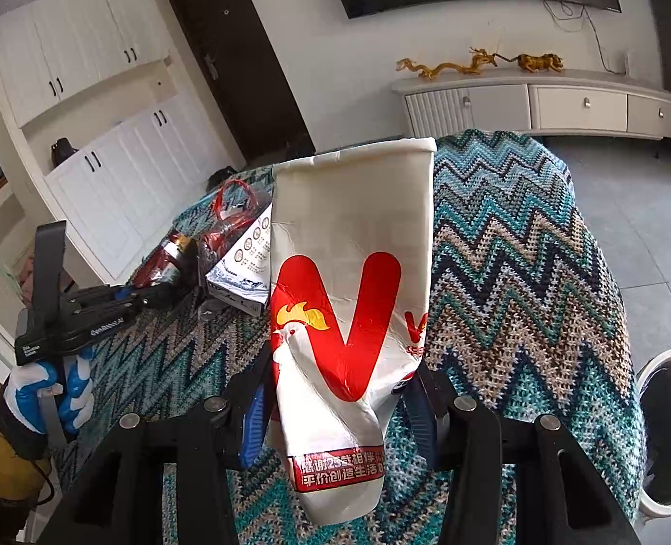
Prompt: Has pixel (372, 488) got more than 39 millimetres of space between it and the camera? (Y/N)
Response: Y

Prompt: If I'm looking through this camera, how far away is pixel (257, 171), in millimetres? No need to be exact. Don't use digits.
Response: five hundred twenty-nine millimetres

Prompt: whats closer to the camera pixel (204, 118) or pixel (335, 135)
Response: pixel (335, 135)

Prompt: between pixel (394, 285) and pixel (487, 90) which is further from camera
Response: pixel (487, 90)

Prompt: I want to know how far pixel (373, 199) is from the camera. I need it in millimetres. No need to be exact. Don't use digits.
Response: ninety-three millimetres

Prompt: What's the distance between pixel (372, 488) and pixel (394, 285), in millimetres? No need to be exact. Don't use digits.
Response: seventy-two millimetres

